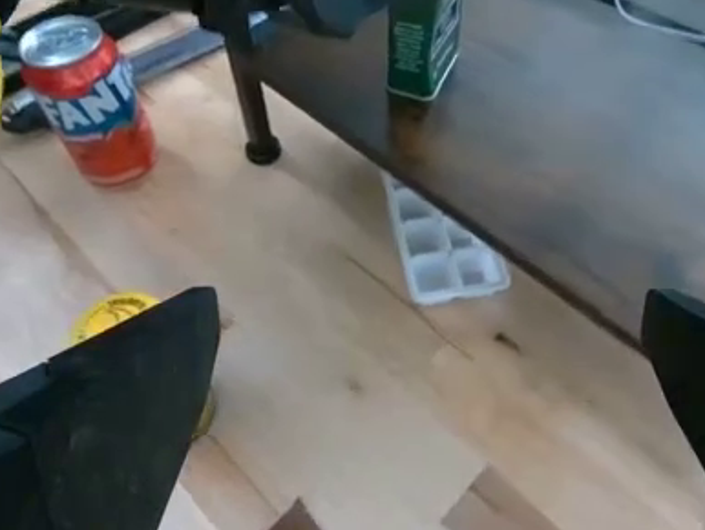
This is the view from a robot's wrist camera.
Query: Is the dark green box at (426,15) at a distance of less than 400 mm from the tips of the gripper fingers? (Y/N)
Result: Y
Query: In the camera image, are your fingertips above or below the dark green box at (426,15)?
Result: below
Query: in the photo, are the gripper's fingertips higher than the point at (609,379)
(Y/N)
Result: Y
